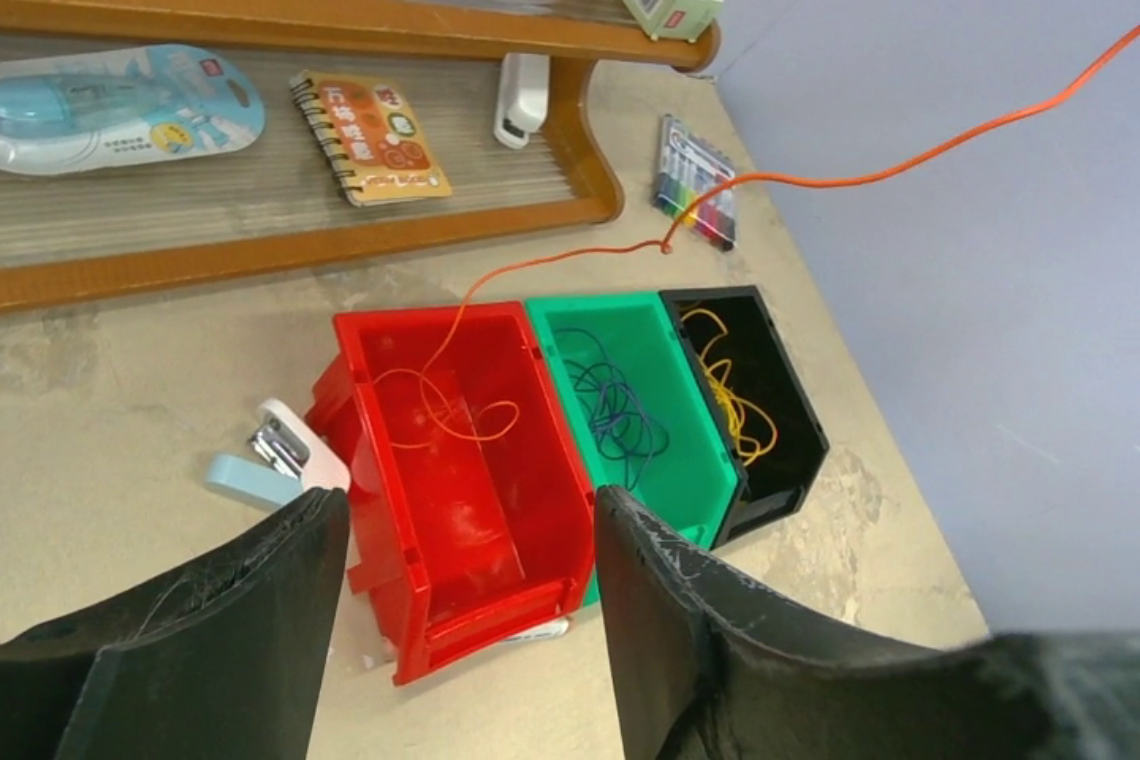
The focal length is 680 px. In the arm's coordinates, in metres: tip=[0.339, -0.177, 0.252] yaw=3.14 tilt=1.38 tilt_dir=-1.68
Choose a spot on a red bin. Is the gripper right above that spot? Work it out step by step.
Red bin: pixel (467, 507)
Where the gripper would land: (239, 652)
Gap right in the image ≈ 0.120 m
Gap up in the image ≈ 0.093 m
Image right, in the arm's axes = (cos(yaw), sin(yaw)) = (cos(3.14), sin(3.14)) = (-1.000, 0.002)
Image up, in the arm's axes = (-sin(yaw), cos(yaw)) = (-0.002, -1.000)
Move = gap right * image right + gap up * image up = 0.120 * (-1.000, 0.002) + 0.093 * (-0.002, -1.000) = (-0.120, -0.093) m
New position = tip + move = (0.339, -0.177) + (-0.120, -0.093) = (0.219, -0.270) m
Distance to move = sqrt((-0.120)^2 + (-0.093)^2) = 0.152 m
Lined up (within 0.02 m)? 0.152 >= 0.02, so no
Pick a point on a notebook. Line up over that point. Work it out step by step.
Notebook: pixel (357, 110)
Where the gripper would land: (239, 652)
Gap right in the image ≈ 0.004 m
Gap up in the image ≈ 0.344 m
Image right, in the arm's axes = (cos(yaw), sin(yaw)) = (cos(3.14), sin(3.14)) = (-1.000, 0.002)
Image up, in the arm's axes = (-sin(yaw), cos(yaw)) = (-0.002, -1.000)
Move = gap right * image right + gap up * image up = 0.004 * (-1.000, 0.002) + 0.344 * (-0.002, -1.000) = (-0.005, -0.344) m
New position = tip + move = (0.339, -0.177) + (-0.005, -0.344) = (0.334, -0.521) m
Distance to move = sqrt((-0.005)^2 + (-0.344)^2) = 0.344 m
Lined up before moving (within 0.02 m)? 0.344 >= 0.02, so no
